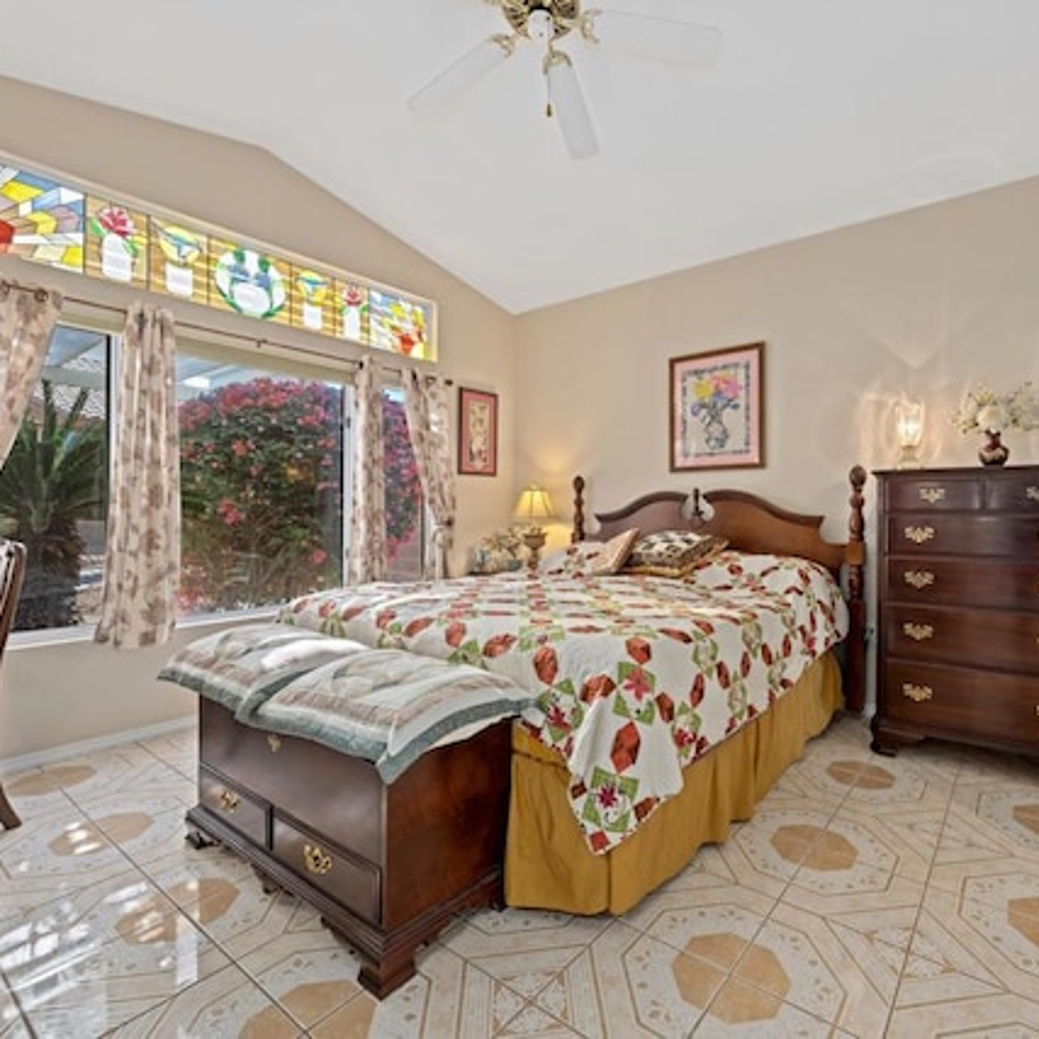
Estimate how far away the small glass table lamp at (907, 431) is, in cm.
332.3
